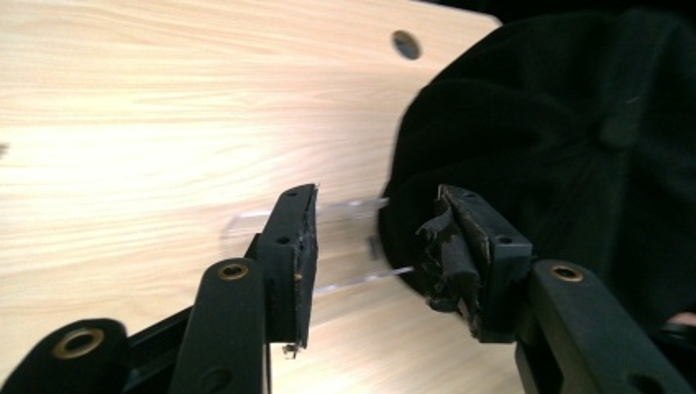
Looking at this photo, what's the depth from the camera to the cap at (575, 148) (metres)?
The camera is 0.177 m from the cap at (575, 148).
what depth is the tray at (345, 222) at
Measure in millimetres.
Looks like 370 mm.
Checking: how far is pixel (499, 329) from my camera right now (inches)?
I'd estimate 3.1 in.
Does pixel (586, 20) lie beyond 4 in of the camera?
yep
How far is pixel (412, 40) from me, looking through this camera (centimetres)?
The camera is 51.6 cm from pixel (412, 40).
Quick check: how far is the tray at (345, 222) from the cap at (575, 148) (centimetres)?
About 23.1 cm.
